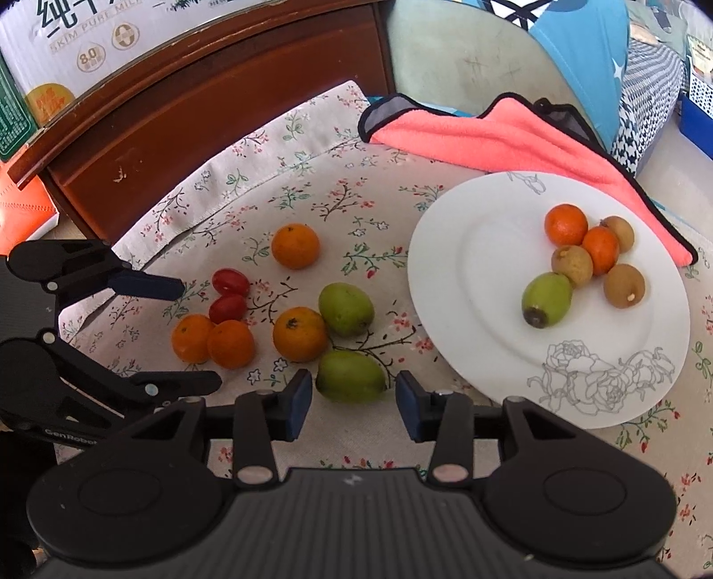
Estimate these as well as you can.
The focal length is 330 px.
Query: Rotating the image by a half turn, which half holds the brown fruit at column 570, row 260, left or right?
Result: left
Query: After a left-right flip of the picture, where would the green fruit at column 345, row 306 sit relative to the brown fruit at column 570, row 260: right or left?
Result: right
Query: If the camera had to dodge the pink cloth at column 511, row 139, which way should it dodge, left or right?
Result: left
